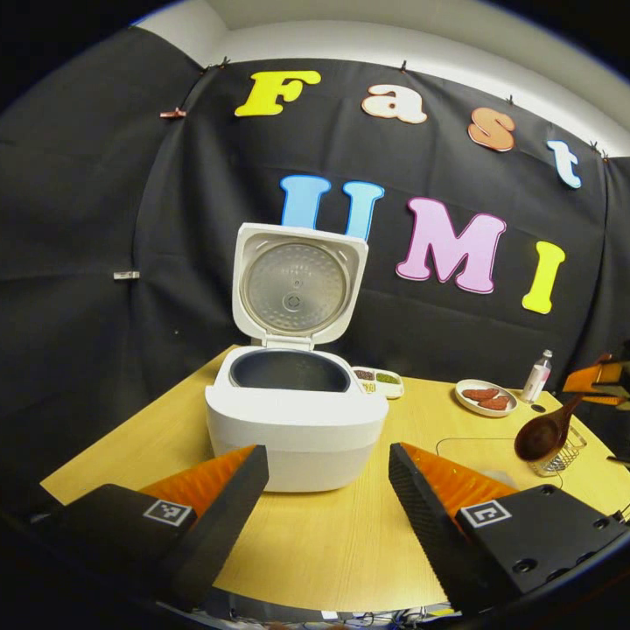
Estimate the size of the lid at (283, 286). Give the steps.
Actual size ≈ 23.3 cm
Opposite edges: (233, 282), (357, 294)
Size in the image = sqrt((357 - 233)^2 + (294 - 282)^2) = 125 px
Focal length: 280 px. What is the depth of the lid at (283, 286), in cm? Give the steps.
Depth = focal length * actual size / size in the image = 280 * 23.3 / 125 = 52.2 cm
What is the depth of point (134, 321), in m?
0.800
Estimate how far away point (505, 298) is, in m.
0.774
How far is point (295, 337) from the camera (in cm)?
54.5
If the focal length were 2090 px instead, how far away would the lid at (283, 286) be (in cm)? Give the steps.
Depth = focal length * actual size / size in the image = 2090 * 23.3 / 125 = 389.6 cm
